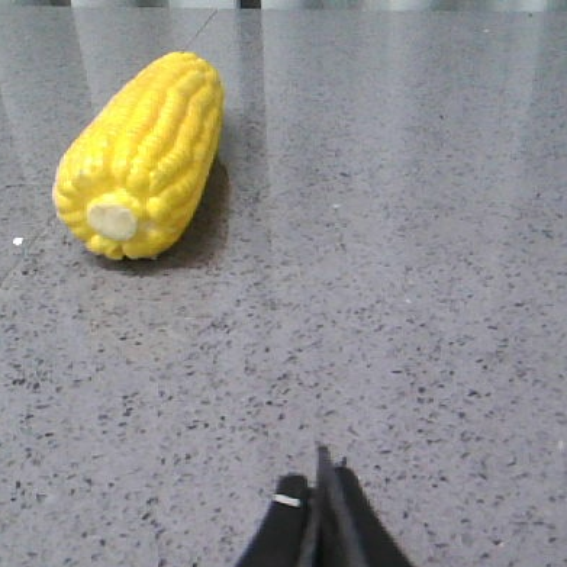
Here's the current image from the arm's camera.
[request] Give the lateral move that would center the gripper on the corn at column 145, row 151. Tell me briefly.
[reply] Something like 6.2 cm left.
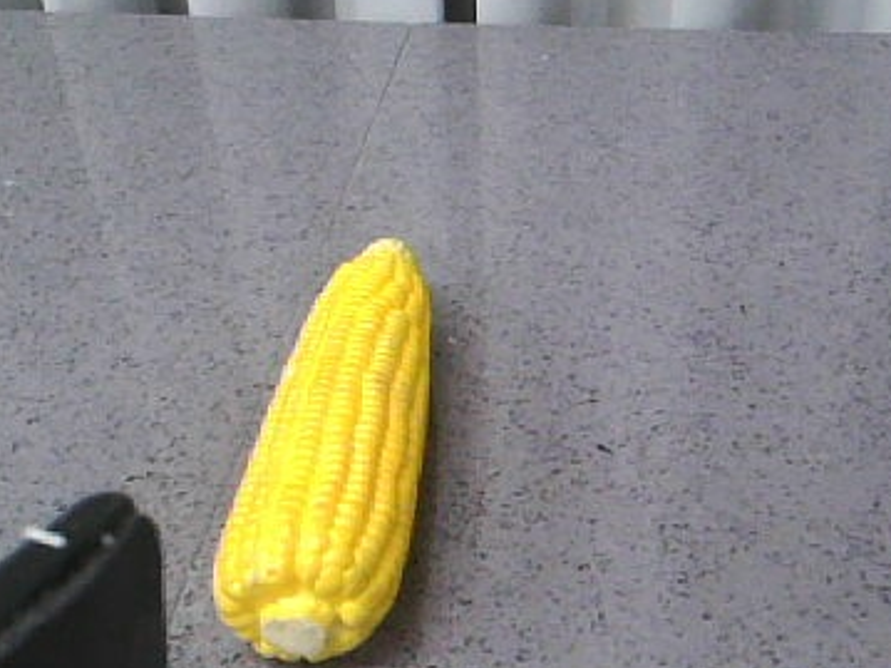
[request] Give the lateral move that would center the gripper on the corn at column 336, row 448. Tell me briefly.
[reply] Something like 5.8 cm left.
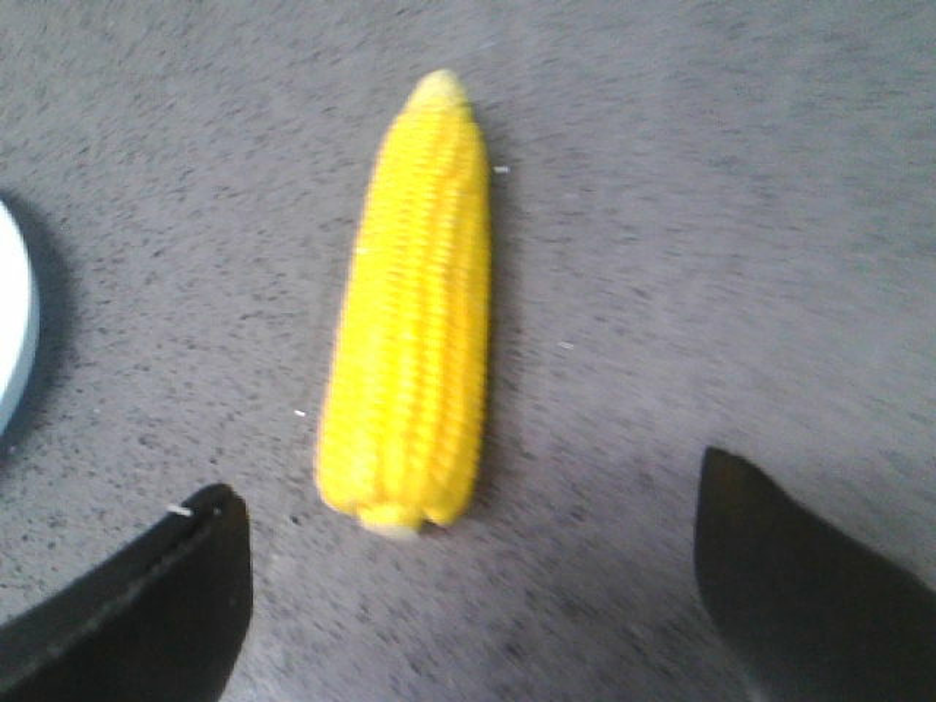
[request] Give the lateral move that would center the gripper on the corn at column 411, row 307. Tell me briefly.
[reply] Something like 2.1 cm left.
